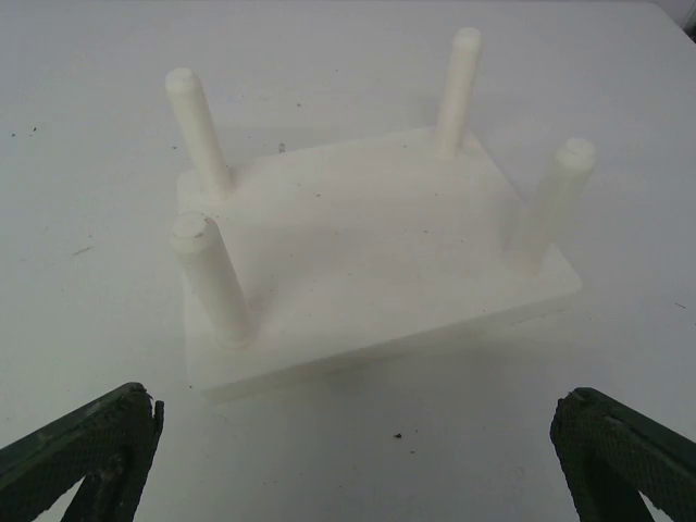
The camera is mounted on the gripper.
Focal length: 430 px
<question>What's the z-distance of the spot at column 139, row 66 from the camera?</question>
<answer>around 31.6 cm</answer>
<question>From where this photo was taken, how far away is the spot at column 276, row 263?</question>
<answer>around 18.5 cm</answer>
<question>Is the distance from the camera to the spot at column 322, row 81 smaller than the distance from the camera to the spot at column 656, row 371?</question>
<answer>no</answer>
